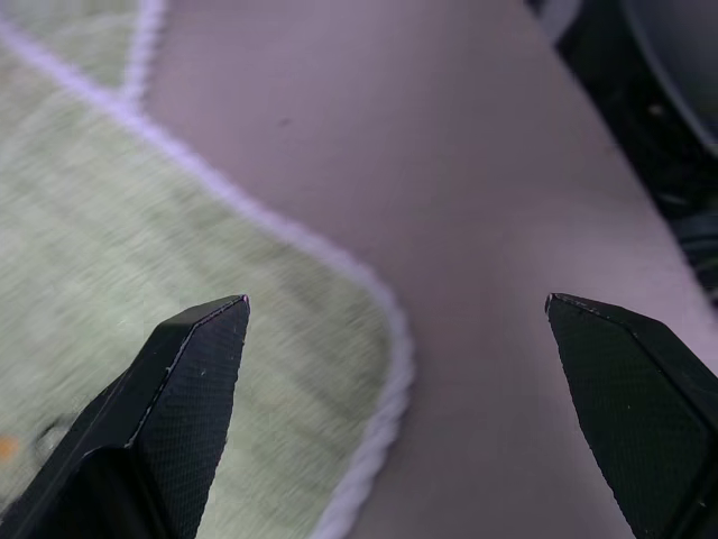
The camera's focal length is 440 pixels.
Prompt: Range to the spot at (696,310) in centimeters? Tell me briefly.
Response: Around 14.2 cm.

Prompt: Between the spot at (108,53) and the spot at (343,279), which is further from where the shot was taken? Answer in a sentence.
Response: It's the spot at (108,53).

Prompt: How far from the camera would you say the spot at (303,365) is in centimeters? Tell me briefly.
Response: 12.8 cm, roughly.

